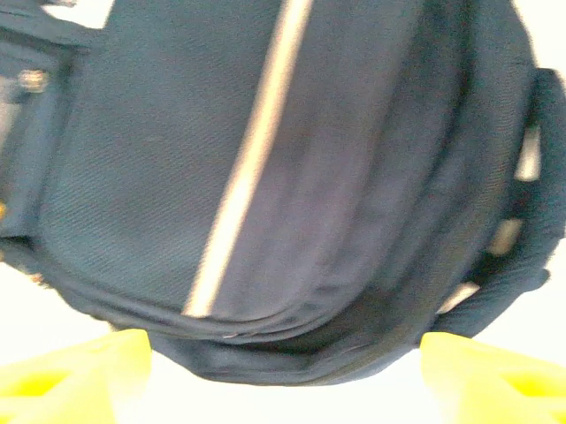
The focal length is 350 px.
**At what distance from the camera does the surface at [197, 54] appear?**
It's about 176 millimeters away.

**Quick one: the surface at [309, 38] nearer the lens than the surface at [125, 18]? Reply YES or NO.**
YES.

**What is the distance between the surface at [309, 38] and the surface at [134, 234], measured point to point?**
Roughly 131 millimeters.

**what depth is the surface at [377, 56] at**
The surface at [377, 56] sits about 155 millimeters away.

